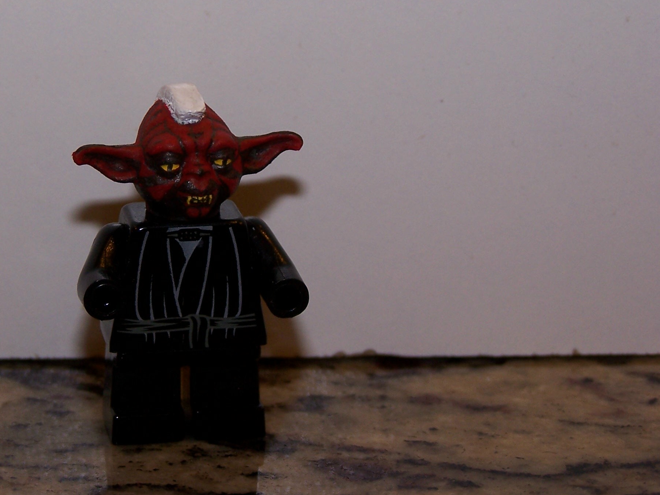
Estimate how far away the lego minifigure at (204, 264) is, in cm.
22.4
